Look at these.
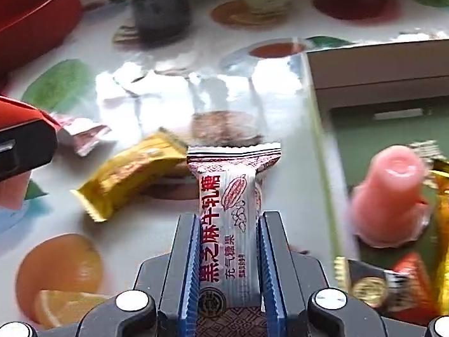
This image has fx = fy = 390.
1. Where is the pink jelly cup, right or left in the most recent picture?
right
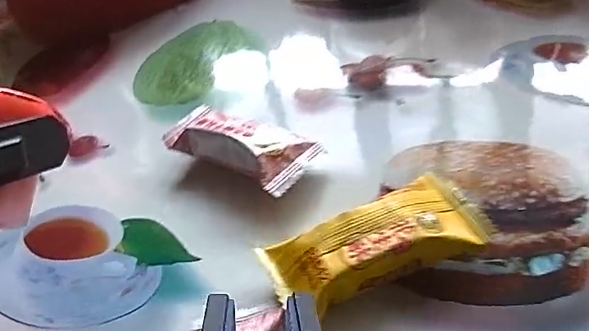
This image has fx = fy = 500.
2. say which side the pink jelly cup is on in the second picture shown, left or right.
left
